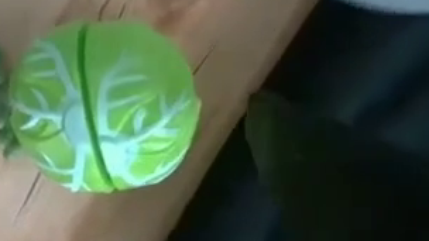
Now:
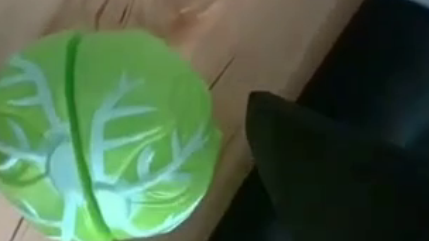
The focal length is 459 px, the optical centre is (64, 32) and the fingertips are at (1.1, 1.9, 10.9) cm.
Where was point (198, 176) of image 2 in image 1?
[182, 131]
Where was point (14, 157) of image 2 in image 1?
[36, 117]
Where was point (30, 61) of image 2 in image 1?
[49, 42]
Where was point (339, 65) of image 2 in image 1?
[298, 54]
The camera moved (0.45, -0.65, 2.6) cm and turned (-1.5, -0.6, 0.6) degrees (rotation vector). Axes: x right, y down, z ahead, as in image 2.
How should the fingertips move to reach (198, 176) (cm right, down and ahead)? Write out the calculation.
Match in image 1: (182, 131)
Lens distortion: small
Corrected for the turn = (182, 131) rotated by (1.5, 0.6, -0.6) degrees = (187, 117)
Disparity in y = 117 - 176 = -59 px
Pixels from centre = 117 - 32 = 85 px
Depth = (focal length * move down - pixels from centre * move ahead) / disparity = (459 * (-0.65) - 85 * 2.6) / (-59) = (-298.35 - 221) / (-59) = -519.35 / (-59) = 8.8 cm
Right of the camera = (x - centre x) * depth / focal length = (198 - 64) * 8.8 / 459 = 2.6 cm
Down from the camera = (y - centre y) * depth / focal length = (176 - 32) * 8.8 / 459 = 2.8 cm
Offset = (right, down, depth) - fingertips = (2.6, 2.8, 8.8) - (1.1, 1.9, 10.9) = (1.5, 0.9, -2.1) cm
Between the fingers? yes
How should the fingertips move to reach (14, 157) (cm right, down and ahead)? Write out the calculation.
Match in image 1: (36, 117)
Lens distortion: small
Corrected for the turn = (36, 117) rotated by (1.5, 0.6, -0.6) degrees = (42, 105)
Disparity in y = 105 - 157 = -52 px
Pixels from centre = 105 - 32 = 73 px
Depth = (focal length * move down - pixels from centre * move ahead) / disparity = (459 * (-0.65) - 73 * 2.6) / (-52) = (-298.35 - 189.8) / (-52) = -488.15 / (-52) = 9.4 cm
Right of the camera = (x - centre x) * depth / focal length = (14 - 64) * 9.4 / 459 = -1.0 cm
Down from the camera = (y - centre y) * depth / focal length = (157 - 32) * 9.4 / 459 = 2.6 cm
Offset = (right, down, depth) - fingertips = (-1.0, 2.6, 9.4) - (1.1, 1.9, 10.9) = (-2.1, 0.7, -1.5) cm
Between the fingers? maybe
